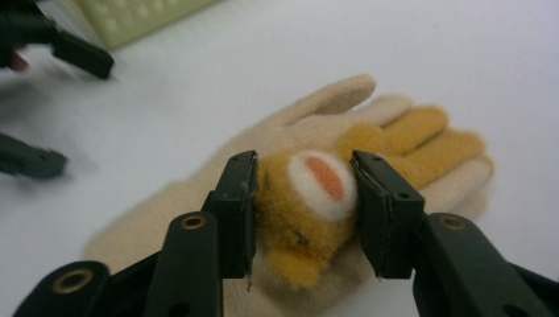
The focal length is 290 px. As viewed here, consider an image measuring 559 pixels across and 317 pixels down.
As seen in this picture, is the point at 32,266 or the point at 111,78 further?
the point at 111,78

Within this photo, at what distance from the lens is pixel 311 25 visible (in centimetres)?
26.6

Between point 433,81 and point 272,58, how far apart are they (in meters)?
0.127

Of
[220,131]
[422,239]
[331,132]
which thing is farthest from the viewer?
[220,131]

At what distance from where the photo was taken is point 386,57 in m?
0.232

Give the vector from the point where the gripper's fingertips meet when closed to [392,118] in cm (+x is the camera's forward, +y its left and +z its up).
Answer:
(3.1, -4.8, 2.9)

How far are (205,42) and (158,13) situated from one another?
52 mm

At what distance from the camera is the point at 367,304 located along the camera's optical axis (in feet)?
0.397

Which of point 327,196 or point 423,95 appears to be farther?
point 423,95

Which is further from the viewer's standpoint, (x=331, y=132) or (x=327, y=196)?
(x=331, y=132)

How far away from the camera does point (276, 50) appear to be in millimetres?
247

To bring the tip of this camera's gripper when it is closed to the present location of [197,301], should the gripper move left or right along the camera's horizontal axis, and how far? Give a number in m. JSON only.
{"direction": "left", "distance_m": 0.023}

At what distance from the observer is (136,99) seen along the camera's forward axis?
0.221m

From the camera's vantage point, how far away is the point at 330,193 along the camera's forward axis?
83 mm

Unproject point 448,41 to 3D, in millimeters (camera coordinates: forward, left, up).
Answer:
(239, -144, 99)

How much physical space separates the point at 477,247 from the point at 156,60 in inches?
10.25

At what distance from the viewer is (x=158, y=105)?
217 millimetres

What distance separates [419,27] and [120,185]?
0.899ft

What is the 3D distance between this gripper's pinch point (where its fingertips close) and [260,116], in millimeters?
104

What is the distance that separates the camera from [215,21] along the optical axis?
10.95 inches

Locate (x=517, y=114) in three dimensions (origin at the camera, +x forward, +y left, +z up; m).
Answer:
(0.189, -0.159, 0.030)

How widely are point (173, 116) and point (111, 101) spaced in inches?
2.18

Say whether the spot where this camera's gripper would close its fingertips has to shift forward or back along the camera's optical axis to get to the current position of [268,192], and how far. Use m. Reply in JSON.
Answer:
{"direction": "back", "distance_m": 0.025}

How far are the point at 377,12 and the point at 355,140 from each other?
8.39 inches

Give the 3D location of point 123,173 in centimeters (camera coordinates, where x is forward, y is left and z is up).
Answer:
(18.4, 10.0, -0.9)

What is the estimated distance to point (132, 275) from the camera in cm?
6.2

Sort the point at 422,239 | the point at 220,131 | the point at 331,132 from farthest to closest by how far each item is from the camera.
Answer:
1. the point at 220,131
2. the point at 331,132
3. the point at 422,239
